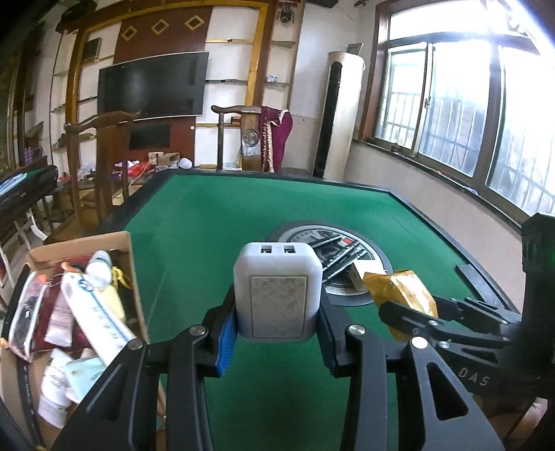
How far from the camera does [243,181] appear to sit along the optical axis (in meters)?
0.627

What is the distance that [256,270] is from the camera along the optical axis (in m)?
0.081

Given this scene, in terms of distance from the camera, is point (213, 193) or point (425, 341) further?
point (213, 193)

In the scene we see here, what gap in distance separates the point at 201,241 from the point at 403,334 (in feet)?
1.046

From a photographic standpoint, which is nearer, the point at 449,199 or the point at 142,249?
the point at 142,249

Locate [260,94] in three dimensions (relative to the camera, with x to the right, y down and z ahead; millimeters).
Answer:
(-162, -1382, 1794)

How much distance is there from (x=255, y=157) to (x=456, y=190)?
1.298m

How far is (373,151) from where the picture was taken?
176.6 cm

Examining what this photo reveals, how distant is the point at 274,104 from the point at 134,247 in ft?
7.003

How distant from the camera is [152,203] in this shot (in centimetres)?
44.3

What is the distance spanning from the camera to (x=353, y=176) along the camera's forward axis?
2089 mm

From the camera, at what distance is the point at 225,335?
0.249 ft

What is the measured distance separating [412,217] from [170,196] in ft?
2.354

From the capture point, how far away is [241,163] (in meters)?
1.188

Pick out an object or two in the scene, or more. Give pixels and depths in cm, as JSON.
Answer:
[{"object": "green felt bench", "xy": [215, 222], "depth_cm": 40.5}]

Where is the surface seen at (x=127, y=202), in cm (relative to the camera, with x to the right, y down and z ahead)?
(-36.6, -7.6, 42.9)

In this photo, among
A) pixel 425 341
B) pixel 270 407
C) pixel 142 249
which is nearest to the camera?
pixel 425 341

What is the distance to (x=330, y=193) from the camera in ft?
2.086
